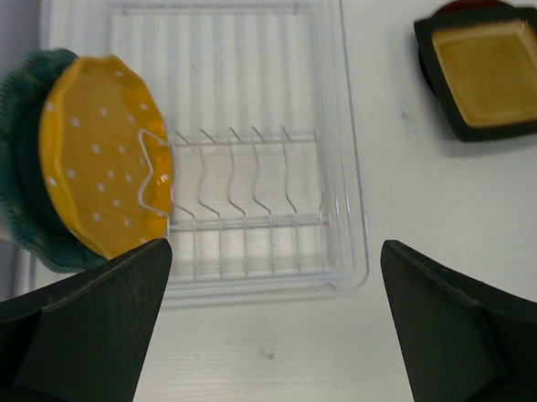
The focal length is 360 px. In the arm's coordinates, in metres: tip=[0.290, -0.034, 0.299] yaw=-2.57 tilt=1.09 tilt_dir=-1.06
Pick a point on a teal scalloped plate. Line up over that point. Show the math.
Teal scalloped plate: pixel (20, 209)
Where the gripper would land: (258, 267)
Gap right in the picture ≈ -0.176 m
Gap up in the picture ≈ 0.035 m
Picture right, in the arm's axes = (cos(yaw), sin(yaw)) = (cos(-2.57), sin(-2.57)) = (-0.841, -0.541)
Picture up, in the arm's axes = (-sin(yaw), cos(yaw)) = (0.541, -0.841)
Move = gap right * picture right + gap up * picture up = -0.176 * (-0.841, -0.541) + 0.035 * (0.541, -0.841) = (0.167, 0.066) m
Goal = tip + move = (0.290, -0.034) + (0.167, 0.066) = (0.457, 0.032) m
Length of the move = sqrt(0.167^2 + 0.066^2) = 0.180 m
Lined up before the move (within 0.02 m)? 0.180 >= 0.02, so no
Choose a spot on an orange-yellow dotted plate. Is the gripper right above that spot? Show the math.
Orange-yellow dotted plate: pixel (105, 154)
Where the gripper would land: (258, 267)
Gap right in the picture ≈ -0.145 m
Gap up in the picture ≈ 0.097 m
Picture right, in the arm's axes = (cos(yaw), sin(yaw)) = (cos(-2.57), sin(-2.57)) = (-0.841, -0.541)
Picture up, in the arm's axes = (-sin(yaw), cos(yaw)) = (0.541, -0.841)
Move = gap right * picture right + gap up * picture up = -0.145 * (-0.841, -0.541) + 0.097 * (0.541, -0.841) = (0.174, -0.003) m
Goal = tip + move = (0.290, -0.034) + (0.174, -0.003) = (0.464, -0.037) m
Length of the move = sqrt(0.174^2 + (-0.003)^2) = 0.174 m
Lined up (within 0.02 m)? 0.174 >= 0.02, so no
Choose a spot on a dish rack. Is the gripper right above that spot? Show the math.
Dish rack: pixel (265, 190)
Where the gripper would land: (258, 267)
Gap right in the picture ≈ 0.006 m
Gap up in the picture ≈ 0.097 m
Picture right, in the arm's axes = (cos(yaw), sin(yaw)) = (cos(-2.57), sin(-2.57)) = (-0.841, -0.541)
Picture up, in the arm's axes = (-sin(yaw), cos(yaw)) = (0.541, -0.841)
Move = gap right * picture right + gap up * picture up = 0.006 * (-0.841, -0.541) + 0.097 * (0.541, -0.841) = (0.047, -0.085) m
Goal = tip + move = (0.290, -0.034) + (0.047, -0.085) = (0.337, -0.119) m
Length of the move = sqrt(0.047^2 + (-0.085)^2) = 0.097 m
Lined up (within 0.02 m)? 0.097 >= 0.02, so no
